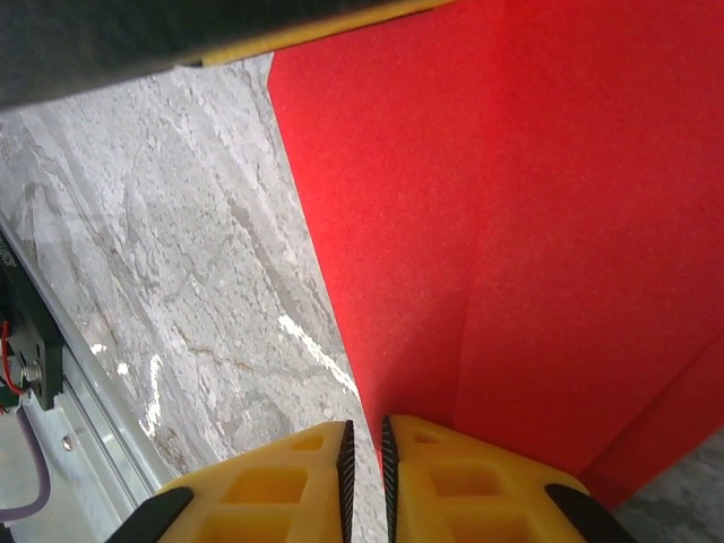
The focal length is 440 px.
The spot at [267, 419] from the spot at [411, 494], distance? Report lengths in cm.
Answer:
7.6 cm
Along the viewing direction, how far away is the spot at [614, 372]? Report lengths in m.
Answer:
0.063 m
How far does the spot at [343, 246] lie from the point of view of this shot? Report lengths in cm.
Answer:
9.1 cm
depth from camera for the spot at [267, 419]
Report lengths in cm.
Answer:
12.9 cm
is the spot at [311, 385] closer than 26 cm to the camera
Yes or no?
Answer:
Yes
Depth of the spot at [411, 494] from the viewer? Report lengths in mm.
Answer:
62 mm
